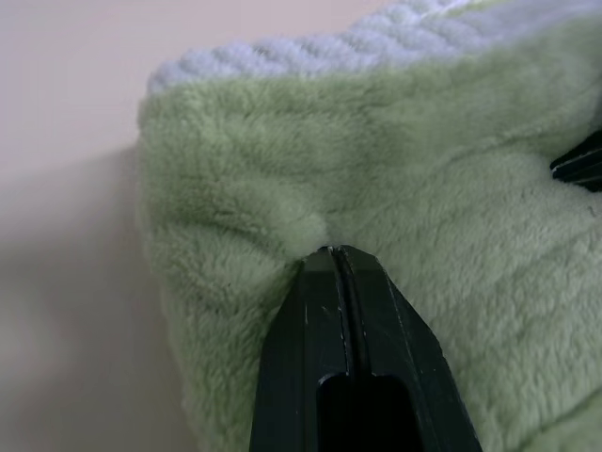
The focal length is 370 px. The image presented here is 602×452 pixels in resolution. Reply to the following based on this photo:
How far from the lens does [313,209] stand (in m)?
0.092

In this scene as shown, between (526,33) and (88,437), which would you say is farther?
(526,33)

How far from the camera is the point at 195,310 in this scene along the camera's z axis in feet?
0.250

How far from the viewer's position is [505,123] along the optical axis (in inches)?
4.29

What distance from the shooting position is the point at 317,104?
0.090 metres

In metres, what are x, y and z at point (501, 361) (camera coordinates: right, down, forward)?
(0.039, 0.026, 0.072)

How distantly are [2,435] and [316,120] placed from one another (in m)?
0.100

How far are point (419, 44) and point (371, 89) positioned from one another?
0.083ft

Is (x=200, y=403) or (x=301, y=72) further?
(x=301, y=72)

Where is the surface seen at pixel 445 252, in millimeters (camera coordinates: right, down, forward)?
(36, 6, 93)

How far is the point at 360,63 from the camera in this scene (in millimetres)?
97

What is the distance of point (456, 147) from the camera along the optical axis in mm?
104

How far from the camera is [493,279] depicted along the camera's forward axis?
87mm

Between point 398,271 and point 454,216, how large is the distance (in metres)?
0.024

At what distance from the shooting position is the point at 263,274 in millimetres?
80

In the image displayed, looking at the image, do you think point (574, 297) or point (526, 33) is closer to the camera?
point (574, 297)

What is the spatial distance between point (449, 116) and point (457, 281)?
0.045 meters

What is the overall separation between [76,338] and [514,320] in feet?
0.330

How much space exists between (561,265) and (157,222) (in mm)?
97

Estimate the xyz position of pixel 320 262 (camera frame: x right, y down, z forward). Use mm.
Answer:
(4, 7, 79)

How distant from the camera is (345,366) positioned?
5.9 centimetres
